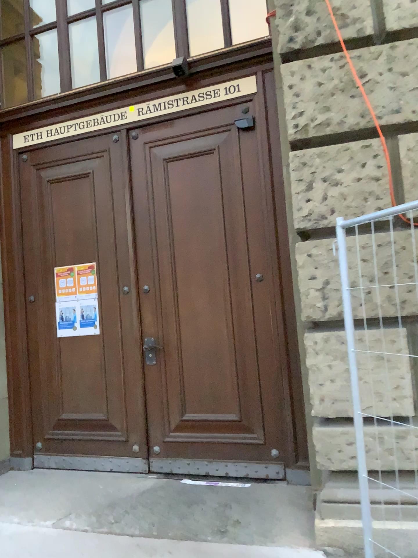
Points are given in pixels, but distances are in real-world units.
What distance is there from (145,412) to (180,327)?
746 millimetres

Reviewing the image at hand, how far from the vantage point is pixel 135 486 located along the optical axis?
336cm

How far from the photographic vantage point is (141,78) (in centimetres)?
373

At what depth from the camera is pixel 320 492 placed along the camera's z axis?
2465mm

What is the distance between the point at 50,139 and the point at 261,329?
8.22 ft

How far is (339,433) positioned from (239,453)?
118 cm

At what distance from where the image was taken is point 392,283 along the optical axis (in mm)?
2107

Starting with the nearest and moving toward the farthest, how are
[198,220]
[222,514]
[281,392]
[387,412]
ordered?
[387,412], [222,514], [281,392], [198,220]

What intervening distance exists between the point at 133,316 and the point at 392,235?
2237 mm

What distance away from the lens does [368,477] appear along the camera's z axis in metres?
2.38

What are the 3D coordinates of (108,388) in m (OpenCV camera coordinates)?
(-0.82, 0.95, 3.81)

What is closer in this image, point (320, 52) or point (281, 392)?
point (320, 52)

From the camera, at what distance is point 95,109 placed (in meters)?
3.92

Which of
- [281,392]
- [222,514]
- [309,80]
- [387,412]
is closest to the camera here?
[387,412]

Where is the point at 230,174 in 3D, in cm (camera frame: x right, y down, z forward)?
(17, -75, 352)

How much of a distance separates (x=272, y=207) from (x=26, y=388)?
2.64 meters

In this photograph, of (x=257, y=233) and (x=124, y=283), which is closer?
(x=257, y=233)

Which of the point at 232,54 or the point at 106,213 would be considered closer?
the point at 232,54

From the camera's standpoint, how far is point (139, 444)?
12.1ft

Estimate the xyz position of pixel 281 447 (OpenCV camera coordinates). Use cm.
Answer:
(52, 124, 330)

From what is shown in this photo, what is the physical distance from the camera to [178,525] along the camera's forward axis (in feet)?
8.96

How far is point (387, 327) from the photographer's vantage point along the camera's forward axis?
2.15m

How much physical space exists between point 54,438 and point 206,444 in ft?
4.51
